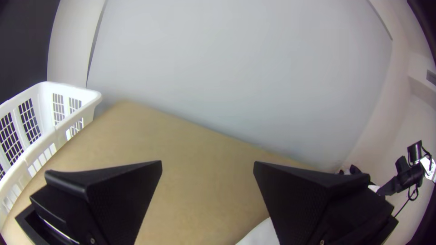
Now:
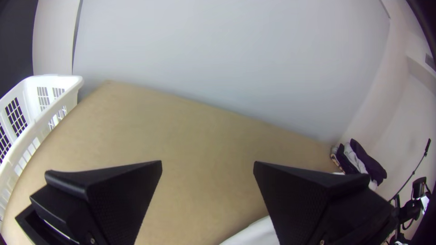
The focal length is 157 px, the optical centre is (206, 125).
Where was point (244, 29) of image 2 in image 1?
[253, 61]
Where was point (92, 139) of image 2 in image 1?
[110, 153]
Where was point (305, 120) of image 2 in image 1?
[308, 147]
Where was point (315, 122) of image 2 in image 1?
[317, 150]
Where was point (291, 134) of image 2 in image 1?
[293, 161]
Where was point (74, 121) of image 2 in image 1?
[92, 135]
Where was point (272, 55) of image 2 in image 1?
[278, 86]
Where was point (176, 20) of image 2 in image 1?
[191, 48]
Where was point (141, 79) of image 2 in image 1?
[154, 101]
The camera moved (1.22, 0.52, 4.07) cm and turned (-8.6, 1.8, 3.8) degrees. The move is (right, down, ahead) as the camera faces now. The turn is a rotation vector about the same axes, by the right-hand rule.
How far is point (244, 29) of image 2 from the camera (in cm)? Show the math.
In image 1: (253, 61)
Lens distortion: too large to triangulate
Estimated depth ≈ 51.8 cm
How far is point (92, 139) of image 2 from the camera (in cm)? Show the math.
In image 1: (110, 153)
Lens distortion: too large to triangulate
Estimated depth ≈ 25.2 cm
